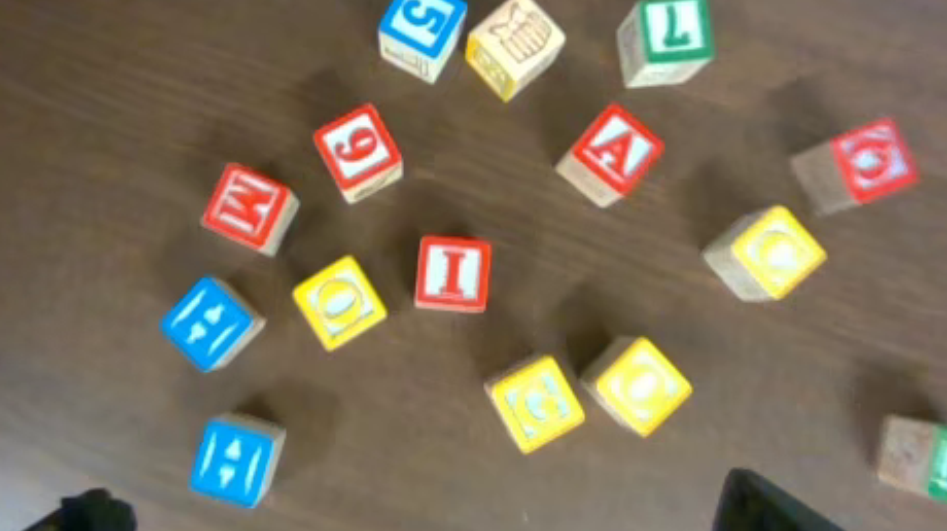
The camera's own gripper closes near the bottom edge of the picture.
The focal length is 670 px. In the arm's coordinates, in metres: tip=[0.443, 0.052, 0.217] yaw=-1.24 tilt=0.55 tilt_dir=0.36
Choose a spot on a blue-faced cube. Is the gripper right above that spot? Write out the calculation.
Blue-faced cube: at (211, 324)
Spot straight below the gripper: (407, 403)
Error right in the picture ≈ -0.084 m
Error up in the picture ≈ 0.035 m
Picture right, in the arm's axes = (cos(yaw), sin(yaw)) = (cos(-1.24), sin(-1.24)) = (0.325, -0.946)
Picture up, in the arm's axes = (-sin(yaw), cos(yaw)) = (0.946, 0.325)
Move = error right × picture right + error up × picture up = -0.084 × (0.325, -0.946) + 0.035 × (0.946, 0.325) = (0.006, 0.091) m
Goal = tip + move = (0.443, 0.052) + (0.006, 0.091) = (0.449, 0.143) m
Distance to move = √(0.006² + 0.091²) = 0.091 m
Lined up (within 0.02 m)? 0.091 ≥ 0.02, so no
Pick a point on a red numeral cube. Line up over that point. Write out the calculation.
Red numeral cube: at (363, 159)
Spot straight below the gripper: (407, 403)
Error right in the picture ≈ -0.019 m
Error up in the picture ≈ 0.107 m
Picture right, in the arm's axes = (cos(yaw), sin(yaw)) = (cos(-1.24), sin(-1.24)) = (0.325, -0.946)
Picture up, in the arm's axes = (-sin(yaw), cos(yaw)) = (0.946, 0.325)
Move = error right × picture right + error up × picture up = -0.019 × (0.325, -0.946) + 0.107 × (0.946, 0.325) = (0.095, 0.053) m
Goal = tip + move = (0.443, 0.052) + (0.095, 0.053) = (0.538, 0.105) m
Distance to move = √(0.095² + 0.053²) = 0.109 m
Lined up before moving (within 0.02 m)? 0.109 ≥ 0.02, so no
